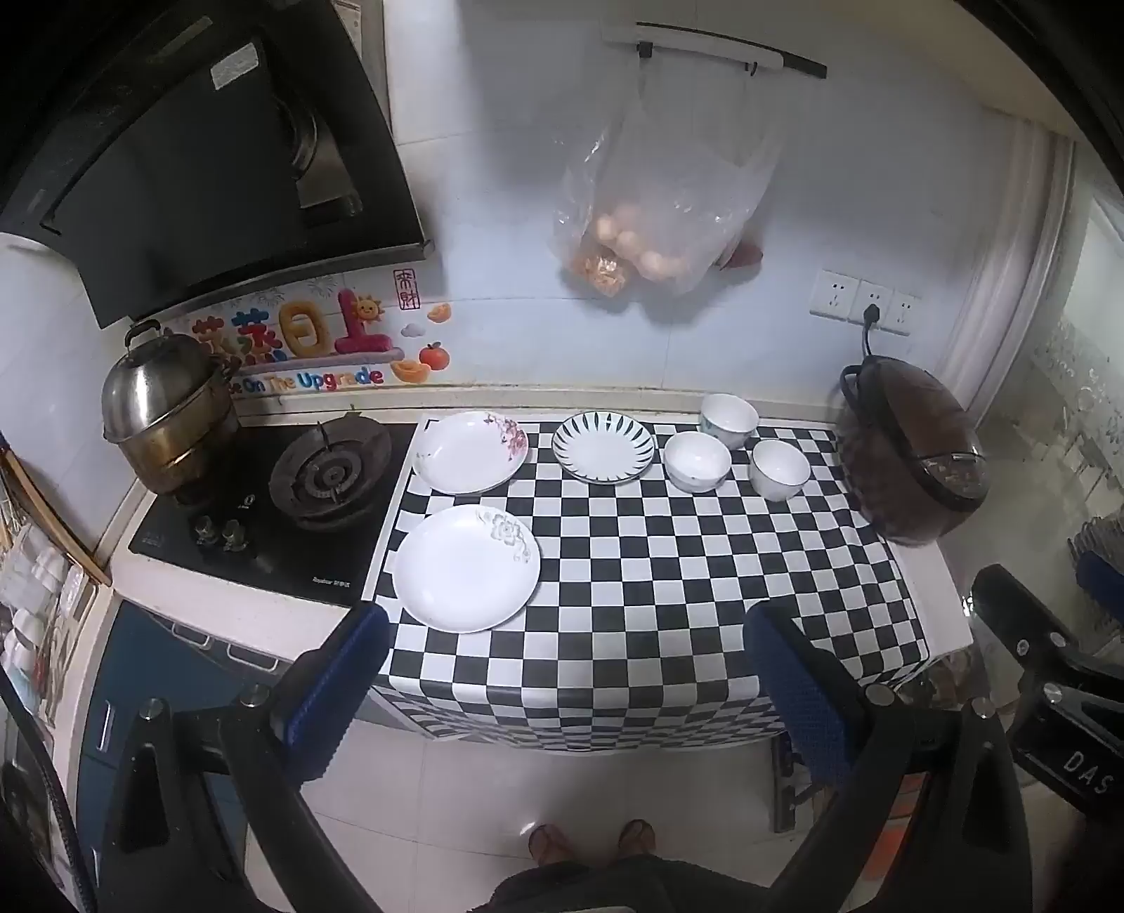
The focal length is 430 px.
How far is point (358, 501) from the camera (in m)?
0.595
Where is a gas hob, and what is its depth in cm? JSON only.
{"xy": [324, 471], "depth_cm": 62.8}
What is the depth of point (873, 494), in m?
0.530
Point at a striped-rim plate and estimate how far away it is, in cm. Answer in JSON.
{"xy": [603, 447], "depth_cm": 68.8}
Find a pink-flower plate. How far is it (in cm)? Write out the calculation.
Pixel: (471, 450)
Edge pixels: (412, 457), (528, 449)
Apparent size = √((528 − 412)² + (457 − 449)²) = 116 px
Physical size ≈ 19.1 cm
Distance = focal length × physical size / apparent size = 430 × 19.1 / 116 = 70.8 cm
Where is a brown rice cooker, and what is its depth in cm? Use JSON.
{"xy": [914, 457], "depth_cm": 42.6}
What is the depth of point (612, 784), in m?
0.934
